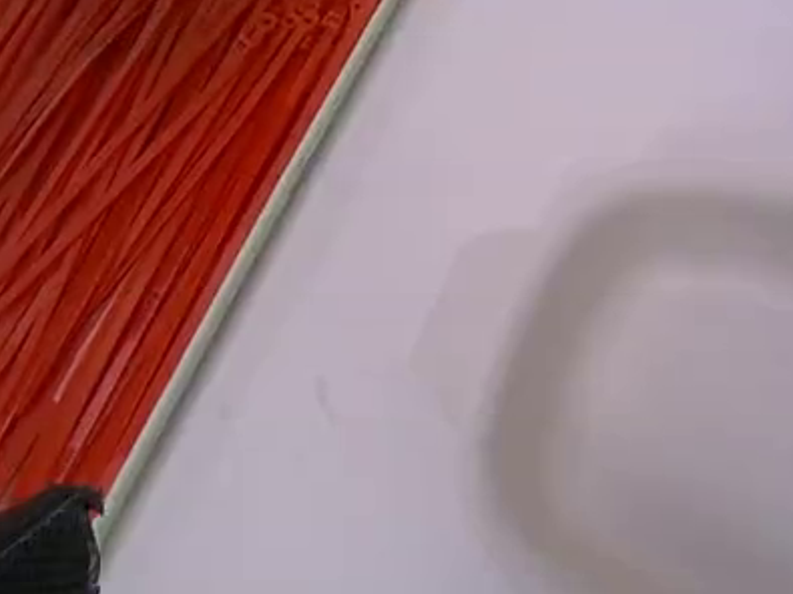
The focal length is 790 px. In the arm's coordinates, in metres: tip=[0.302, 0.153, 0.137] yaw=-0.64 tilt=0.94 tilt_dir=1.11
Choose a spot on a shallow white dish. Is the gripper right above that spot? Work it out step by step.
Shallow white dish: pixel (771, 412)
Where the gripper would land: (613, 590)
Gap right in the picture ≈ 0.055 m
Gap up in the picture ≈ 0.051 m
Picture right, in the arm's axes = (cos(yaw), sin(yaw)) = (cos(-0.64), sin(-0.64)) = (0.802, -0.597)
Picture up, in the arm's axes = (-sin(yaw), cos(yaw)) = (0.597, 0.802)
Move = gap right × picture right + gap up × picture up = 0.055 × (0.802, -0.597) + 0.051 × (0.597, 0.802) = (0.075, 0.008) m
New position = tip + move = (0.302, 0.153) + (0.075, 0.008) = (0.377, 0.161) m
Distance to move = √(0.075² + 0.008²) = 0.075 m
Lined up (within 0.02 m)? 0.075 ≥ 0.02, so no
